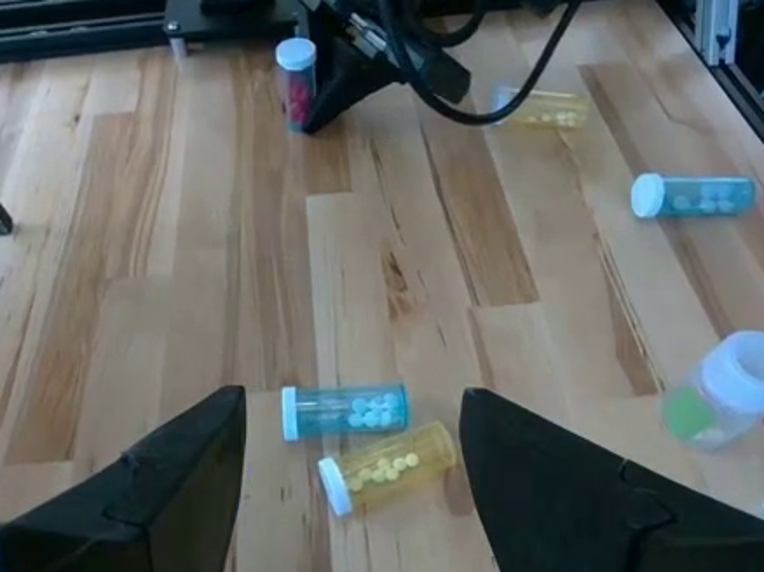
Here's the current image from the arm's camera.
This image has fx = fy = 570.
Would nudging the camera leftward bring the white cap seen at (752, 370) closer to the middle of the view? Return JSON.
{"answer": "no"}
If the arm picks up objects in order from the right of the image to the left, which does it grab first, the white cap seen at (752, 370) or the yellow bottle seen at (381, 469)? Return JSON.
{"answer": "the white cap"}
